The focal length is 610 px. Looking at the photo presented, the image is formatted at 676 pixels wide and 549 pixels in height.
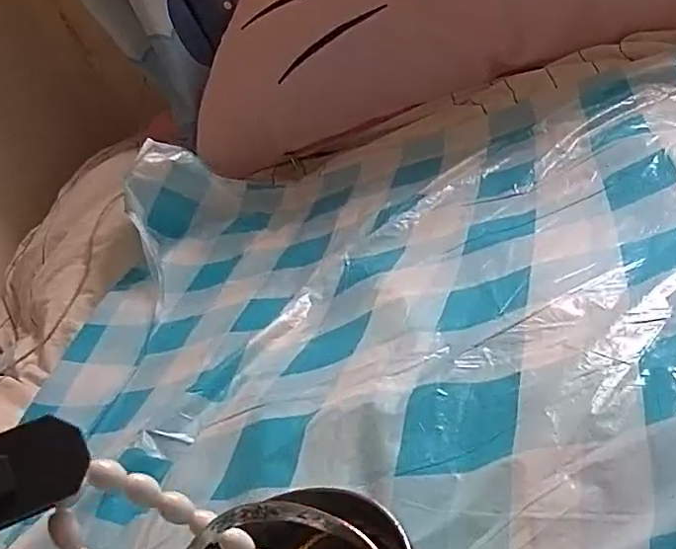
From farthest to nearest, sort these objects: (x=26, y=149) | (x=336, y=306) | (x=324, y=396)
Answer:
(x=26, y=149) → (x=336, y=306) → (x=324, y=396)

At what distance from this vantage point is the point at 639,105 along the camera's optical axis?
51.9cm

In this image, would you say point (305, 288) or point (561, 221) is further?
point (305, 288)

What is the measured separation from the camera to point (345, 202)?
0.70m

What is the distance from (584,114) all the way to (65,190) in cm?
76.0

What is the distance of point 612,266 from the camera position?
32.0 centimetres

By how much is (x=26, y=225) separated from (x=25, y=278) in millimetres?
219

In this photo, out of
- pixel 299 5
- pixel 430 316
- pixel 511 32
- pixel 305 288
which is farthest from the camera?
pixel 299 5

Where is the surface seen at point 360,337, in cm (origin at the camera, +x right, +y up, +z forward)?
(1.4, -4.1, 39.4)

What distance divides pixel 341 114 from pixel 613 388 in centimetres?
67.6

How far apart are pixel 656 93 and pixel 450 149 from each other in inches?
9.58

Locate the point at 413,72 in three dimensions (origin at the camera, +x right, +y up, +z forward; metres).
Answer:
(0.094, 0.279, 0.792)

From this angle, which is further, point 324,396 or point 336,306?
point 336,306

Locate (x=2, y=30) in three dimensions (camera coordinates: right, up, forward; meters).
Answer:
(-0.677, 0.544, 1.040)

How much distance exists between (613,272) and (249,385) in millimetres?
243

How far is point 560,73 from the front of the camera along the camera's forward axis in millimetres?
684

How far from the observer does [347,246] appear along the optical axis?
0.57 m

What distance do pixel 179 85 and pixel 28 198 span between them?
0.35 m

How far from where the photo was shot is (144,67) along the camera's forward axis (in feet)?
3.09

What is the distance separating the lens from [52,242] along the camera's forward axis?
0.81 m

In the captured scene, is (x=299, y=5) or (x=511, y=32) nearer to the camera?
(x=511, y=32)

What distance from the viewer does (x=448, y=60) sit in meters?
0.78

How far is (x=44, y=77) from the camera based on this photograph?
3.646ft
